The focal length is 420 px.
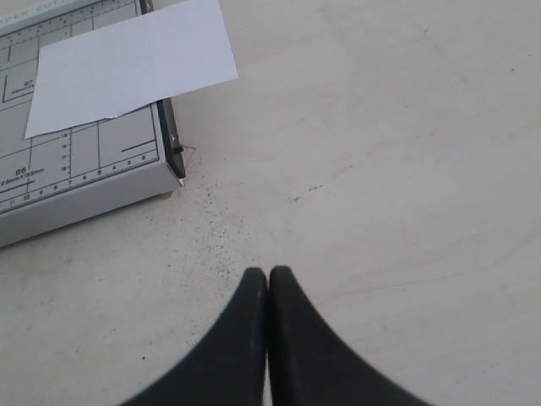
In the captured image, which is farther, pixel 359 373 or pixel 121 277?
pixel 121 277

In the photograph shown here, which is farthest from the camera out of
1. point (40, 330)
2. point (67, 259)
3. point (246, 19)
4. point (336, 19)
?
point (246, 19)

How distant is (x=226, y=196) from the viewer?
0.955 ft

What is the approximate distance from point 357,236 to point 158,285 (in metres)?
0.13

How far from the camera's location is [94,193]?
0.28m

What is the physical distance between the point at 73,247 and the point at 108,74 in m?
0.13

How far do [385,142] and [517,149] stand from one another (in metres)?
0.08

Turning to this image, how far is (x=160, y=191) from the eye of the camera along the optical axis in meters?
0.29

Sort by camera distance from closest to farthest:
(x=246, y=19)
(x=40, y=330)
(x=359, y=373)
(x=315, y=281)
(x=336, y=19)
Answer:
(x=359, y=373)
(x=315, y=281)
(x=40, y=330)
(x=336, y=19)
(x=246, y=19)

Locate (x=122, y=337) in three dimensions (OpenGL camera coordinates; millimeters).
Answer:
(-89, -92, -254)

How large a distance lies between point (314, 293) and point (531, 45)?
24.0 cm

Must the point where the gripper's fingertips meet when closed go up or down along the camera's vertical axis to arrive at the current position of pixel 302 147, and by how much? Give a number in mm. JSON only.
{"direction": "up", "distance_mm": 59}

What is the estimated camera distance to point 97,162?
0.918 feet

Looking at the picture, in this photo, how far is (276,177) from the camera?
29.0 centimetres

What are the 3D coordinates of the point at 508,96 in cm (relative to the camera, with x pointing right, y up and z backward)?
(16.2, 6.1, -28.6)

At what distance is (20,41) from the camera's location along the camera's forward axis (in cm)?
37.3

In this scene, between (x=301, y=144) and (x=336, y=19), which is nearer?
(x=301, y=144)

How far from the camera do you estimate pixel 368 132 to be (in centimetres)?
29.4

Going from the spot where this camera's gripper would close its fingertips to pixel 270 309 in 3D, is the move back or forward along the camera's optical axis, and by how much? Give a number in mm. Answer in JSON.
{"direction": "back", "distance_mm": 25}

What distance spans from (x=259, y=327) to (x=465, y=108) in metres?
0.26

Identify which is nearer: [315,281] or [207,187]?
[315,281]

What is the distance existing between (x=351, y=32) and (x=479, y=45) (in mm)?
98

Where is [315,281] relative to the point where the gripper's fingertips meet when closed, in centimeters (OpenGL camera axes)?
(2.8, -2.5, -12.6)

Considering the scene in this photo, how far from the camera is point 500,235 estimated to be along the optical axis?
238mm

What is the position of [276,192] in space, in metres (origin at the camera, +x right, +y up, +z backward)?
(0.005, -0.005, -0.284)

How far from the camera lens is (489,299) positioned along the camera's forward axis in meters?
0.22

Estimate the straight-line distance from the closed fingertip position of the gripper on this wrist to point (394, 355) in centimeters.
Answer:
13.0
